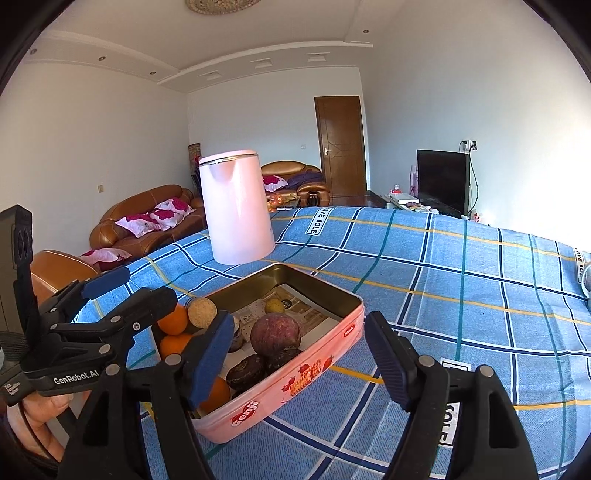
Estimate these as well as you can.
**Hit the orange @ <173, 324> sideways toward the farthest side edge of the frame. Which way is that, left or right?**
Right.

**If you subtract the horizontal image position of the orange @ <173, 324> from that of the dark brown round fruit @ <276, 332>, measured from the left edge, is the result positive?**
Yes.

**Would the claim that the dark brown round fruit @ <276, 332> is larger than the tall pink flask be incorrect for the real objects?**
Yes.

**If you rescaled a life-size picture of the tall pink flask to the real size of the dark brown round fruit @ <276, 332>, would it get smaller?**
Yes.

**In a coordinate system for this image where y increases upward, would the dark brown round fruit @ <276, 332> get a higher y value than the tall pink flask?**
No.

